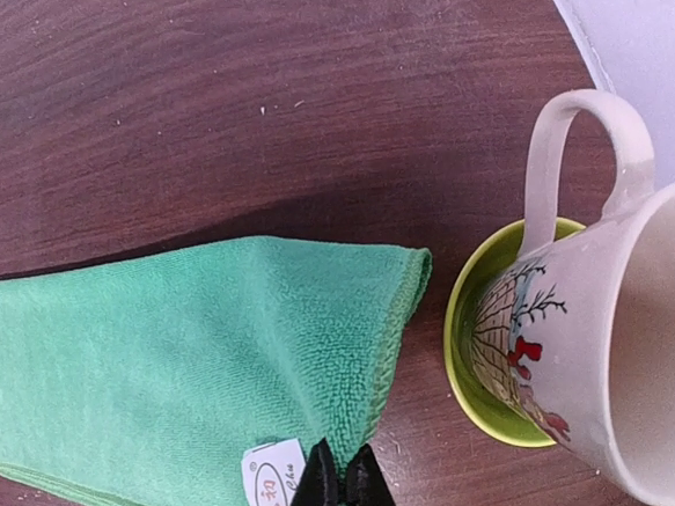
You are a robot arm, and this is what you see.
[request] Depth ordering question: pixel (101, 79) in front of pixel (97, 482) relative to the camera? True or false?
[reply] false
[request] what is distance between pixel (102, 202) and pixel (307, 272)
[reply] 157 mm
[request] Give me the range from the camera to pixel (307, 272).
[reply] 183 mm
